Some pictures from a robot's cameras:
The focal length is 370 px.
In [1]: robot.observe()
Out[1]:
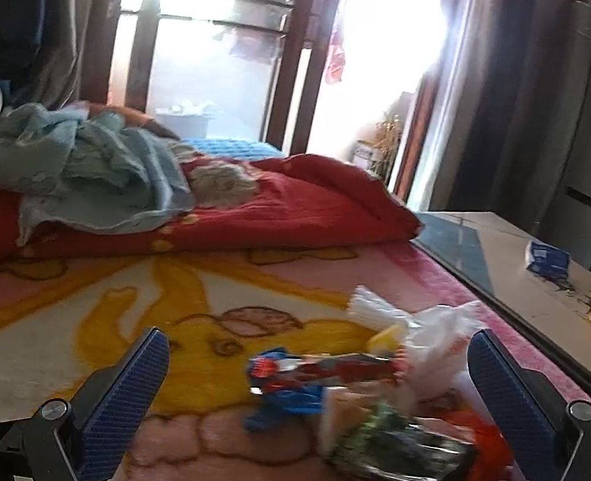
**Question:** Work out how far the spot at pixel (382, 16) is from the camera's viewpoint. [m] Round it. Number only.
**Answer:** 2.2

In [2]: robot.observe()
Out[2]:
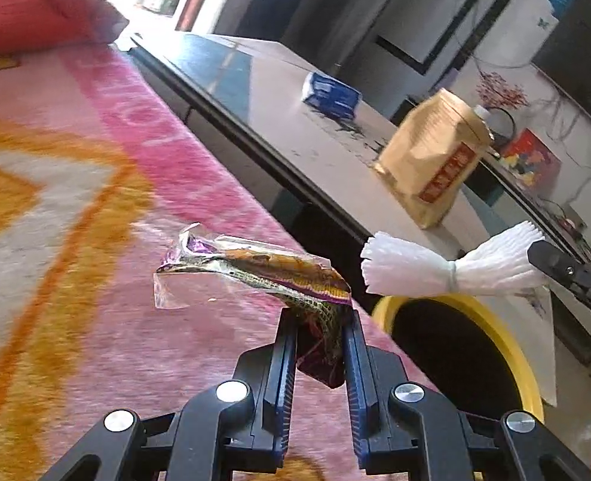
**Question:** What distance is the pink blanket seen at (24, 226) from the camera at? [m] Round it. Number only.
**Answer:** 0.2

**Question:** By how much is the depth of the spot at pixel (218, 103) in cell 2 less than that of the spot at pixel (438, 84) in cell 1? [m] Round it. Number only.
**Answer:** 1.1

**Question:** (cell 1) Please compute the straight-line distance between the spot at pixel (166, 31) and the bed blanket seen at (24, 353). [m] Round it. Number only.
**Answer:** 1.4

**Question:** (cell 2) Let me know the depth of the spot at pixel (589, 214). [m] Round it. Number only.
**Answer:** 1.7

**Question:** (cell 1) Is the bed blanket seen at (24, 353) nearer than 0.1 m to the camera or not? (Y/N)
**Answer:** N

